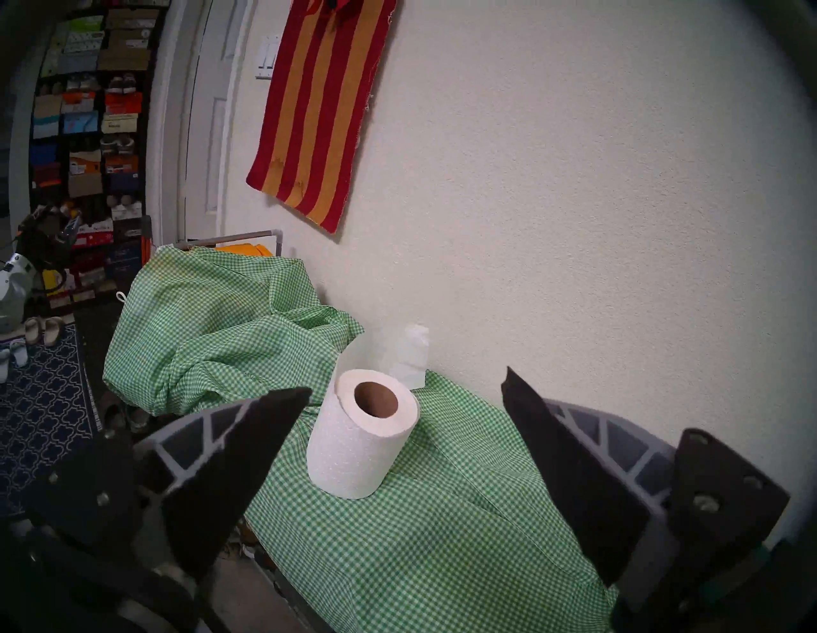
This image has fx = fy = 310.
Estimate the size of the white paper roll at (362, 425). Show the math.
Actual size ≈ 13.1 cm
Edges: (333, 494), (385, 374)
Apparent size = √((385 − 333)² + (494 − 374)²) = 131 px
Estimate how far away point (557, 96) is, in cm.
36.4
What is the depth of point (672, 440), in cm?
35.8
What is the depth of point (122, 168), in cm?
147.1
